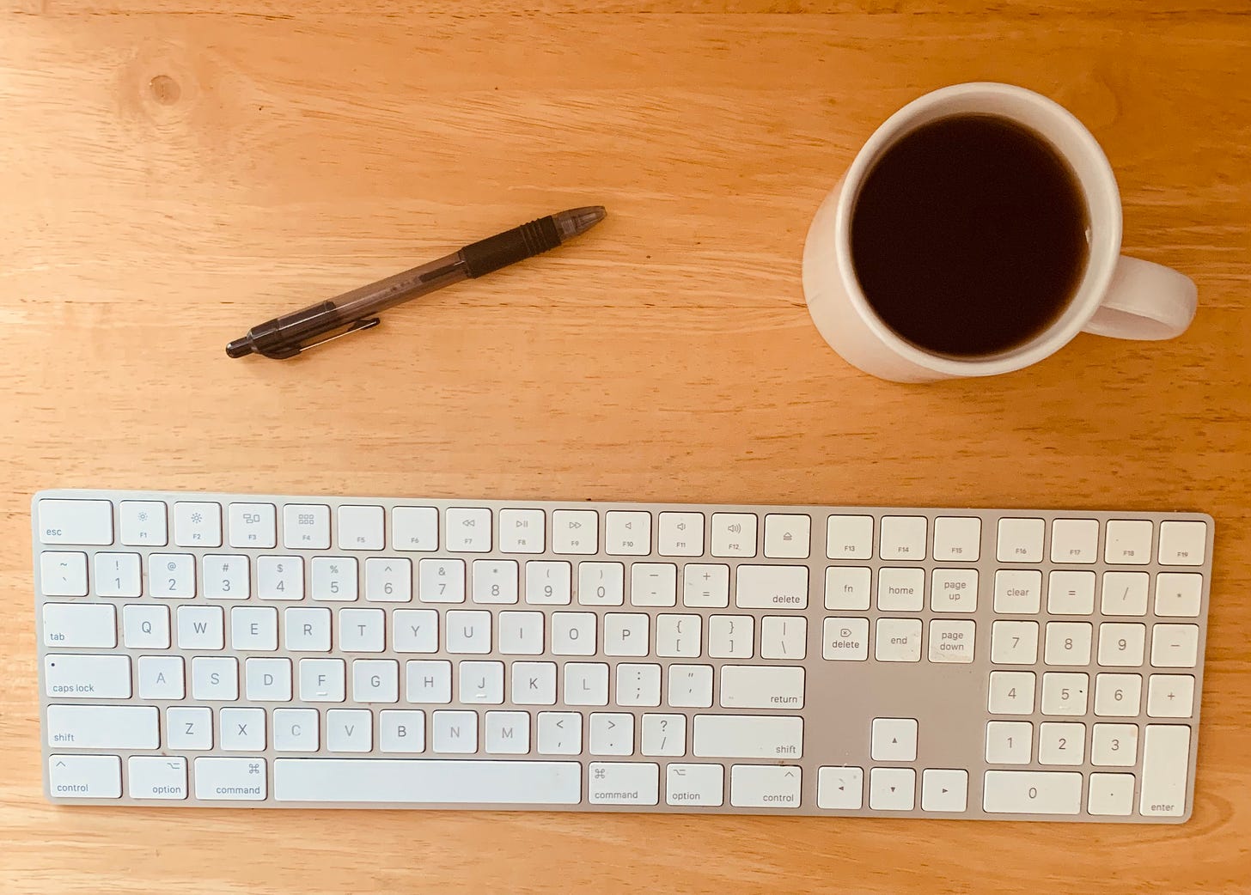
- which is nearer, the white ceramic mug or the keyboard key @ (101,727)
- The white ceramic mug
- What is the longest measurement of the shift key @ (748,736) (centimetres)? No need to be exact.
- 4 cm
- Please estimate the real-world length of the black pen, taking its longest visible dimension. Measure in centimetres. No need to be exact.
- 15 cm
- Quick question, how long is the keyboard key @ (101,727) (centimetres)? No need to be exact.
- 4 cm
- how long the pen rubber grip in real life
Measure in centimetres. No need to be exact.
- 3 cm
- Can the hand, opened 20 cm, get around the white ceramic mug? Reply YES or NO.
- YES
